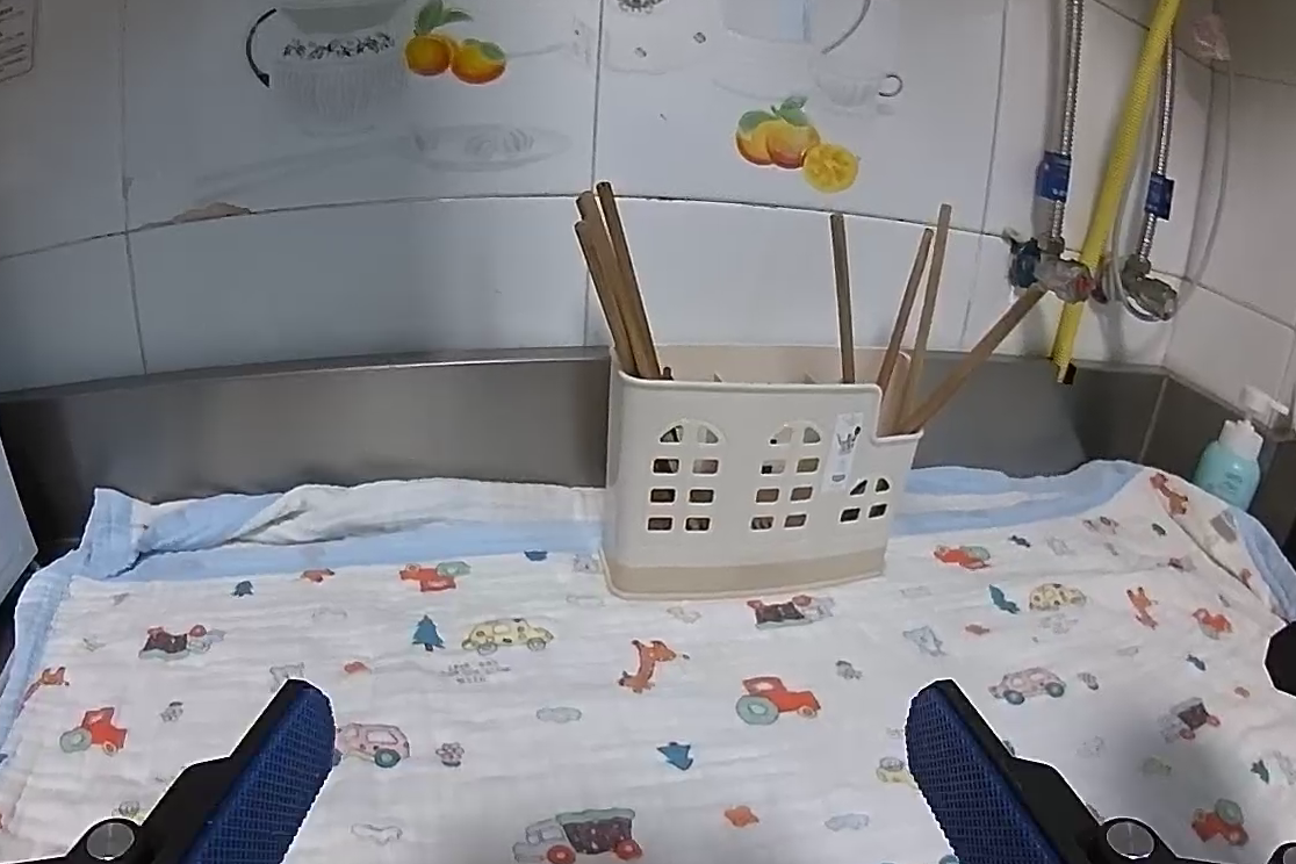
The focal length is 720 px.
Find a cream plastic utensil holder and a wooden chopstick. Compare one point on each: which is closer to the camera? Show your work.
Cream plastic utensil holder: pixel (763, 486), depth ≈ 40.8 cm
Wooden chopstick: pixel (841, 250), depth ≈ 49.3 cm
Depths: 40.8 < 49.3
Closer: cream plastic utensil holder
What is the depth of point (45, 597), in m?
0.36
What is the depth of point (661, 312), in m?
0.51
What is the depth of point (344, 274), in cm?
44.4
